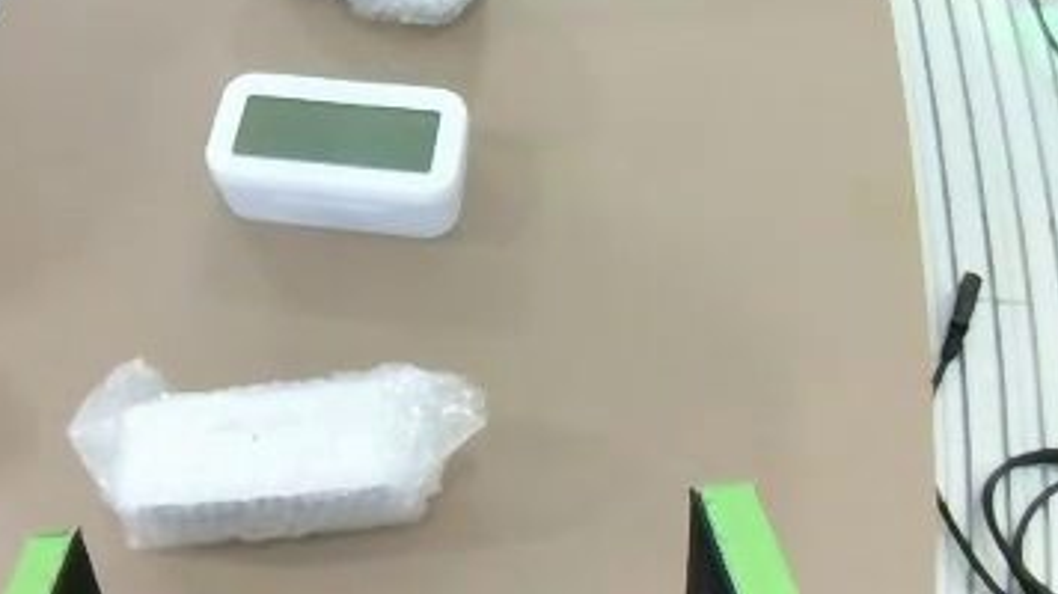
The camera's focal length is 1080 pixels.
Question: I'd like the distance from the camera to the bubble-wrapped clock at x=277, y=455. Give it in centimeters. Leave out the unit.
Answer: 46.2

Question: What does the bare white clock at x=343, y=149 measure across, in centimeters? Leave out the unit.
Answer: 8.0

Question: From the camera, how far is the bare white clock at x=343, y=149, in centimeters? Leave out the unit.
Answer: 56.9

